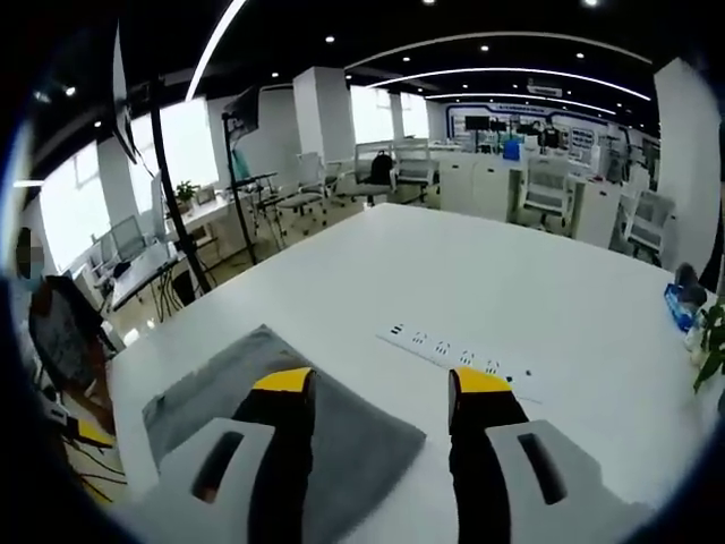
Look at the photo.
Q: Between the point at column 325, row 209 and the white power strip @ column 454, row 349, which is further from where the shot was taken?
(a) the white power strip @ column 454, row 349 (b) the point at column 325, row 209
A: b
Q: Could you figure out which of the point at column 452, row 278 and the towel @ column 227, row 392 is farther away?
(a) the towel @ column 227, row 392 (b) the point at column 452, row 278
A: b
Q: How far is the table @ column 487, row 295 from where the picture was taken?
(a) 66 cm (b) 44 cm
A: b
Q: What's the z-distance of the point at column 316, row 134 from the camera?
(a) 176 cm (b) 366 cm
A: b
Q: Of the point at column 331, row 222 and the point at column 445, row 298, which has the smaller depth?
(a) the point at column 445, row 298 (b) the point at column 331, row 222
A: a
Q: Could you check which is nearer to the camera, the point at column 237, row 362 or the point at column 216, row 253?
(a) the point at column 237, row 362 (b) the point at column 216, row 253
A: a
